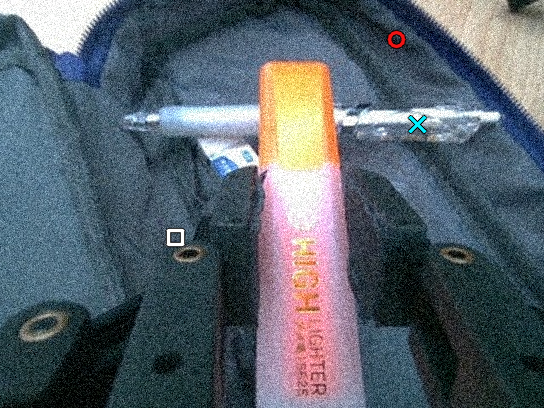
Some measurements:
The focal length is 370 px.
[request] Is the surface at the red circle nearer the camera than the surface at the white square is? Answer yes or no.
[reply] no
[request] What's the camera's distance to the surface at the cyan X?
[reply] around 13.9 centimeters
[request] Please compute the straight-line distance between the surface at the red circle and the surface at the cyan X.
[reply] around 4.6 centimeters
